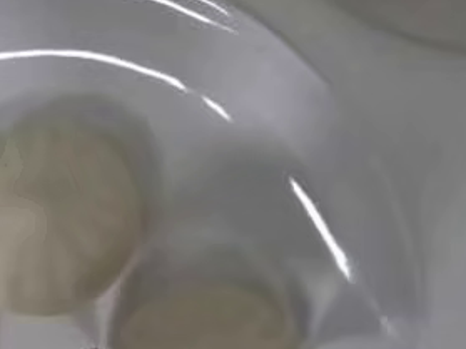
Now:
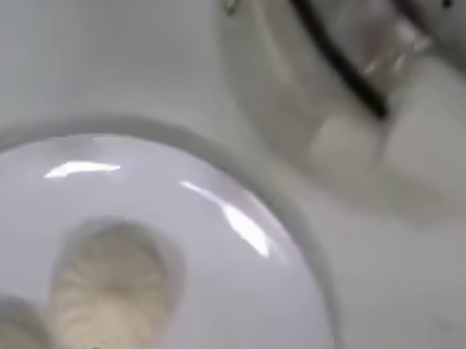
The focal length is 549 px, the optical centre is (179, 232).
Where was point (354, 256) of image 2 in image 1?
[433, 119]
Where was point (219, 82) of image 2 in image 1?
out of view
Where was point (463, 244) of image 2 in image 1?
out of view
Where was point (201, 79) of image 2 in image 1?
out of view
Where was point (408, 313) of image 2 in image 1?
out of view
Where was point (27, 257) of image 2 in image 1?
out of view
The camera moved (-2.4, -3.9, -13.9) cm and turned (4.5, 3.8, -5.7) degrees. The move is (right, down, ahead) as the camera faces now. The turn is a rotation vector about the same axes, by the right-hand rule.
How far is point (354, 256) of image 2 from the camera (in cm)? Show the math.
Match in image 1: (433, 119)
Lens distortion: small
Without the rotation = (433, 119) rotated by (-4.5, -3.8, 5.7) degrees = (395, 189)
Parallax in y = 189 - 256 = -67 px
Pixels from centre = 189 - 232 = -43 px
Depth = (focal length * move down - pixels from centre * move ahead) / parallax = (549 * (-3.9) - (-43) * (-13.9)) / (-67) = (-2141.1 - 597.7) / (-67) = -2738.8 / (-67) = 40.9 cm
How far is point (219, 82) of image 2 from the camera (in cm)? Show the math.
Match in image 1: out of view, so can't triangulate
Depth ~ 41.1 cm
